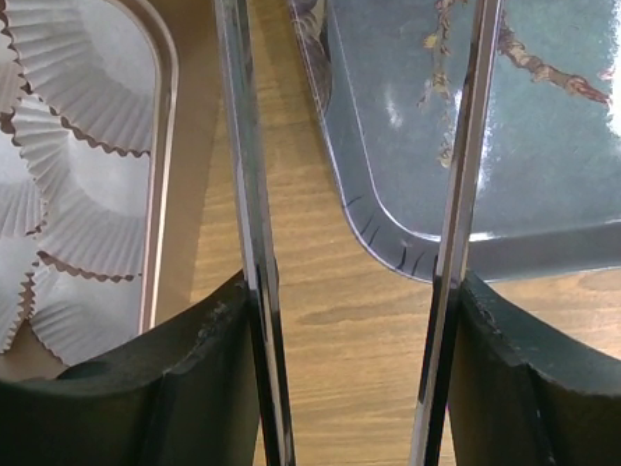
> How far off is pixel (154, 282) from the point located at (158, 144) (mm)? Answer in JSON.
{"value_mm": 59}
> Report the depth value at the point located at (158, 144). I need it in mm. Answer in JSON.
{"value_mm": 170}
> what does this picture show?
A gripper's view of a wooden surface with a brownish container of fluted paper cups on the left and a grey patterned tray on the right.
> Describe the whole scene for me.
A gripper with two long, thin, shiny fingers and dark bases points at a wooden surface. On the left is a brownish container holding several pale fluted paper liners, like baking cups. On the upper right is a grey tray with rounded corners and a brown branch-like pattern.
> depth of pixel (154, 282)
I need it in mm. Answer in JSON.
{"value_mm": 206}
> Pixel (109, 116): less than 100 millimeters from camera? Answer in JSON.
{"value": false}
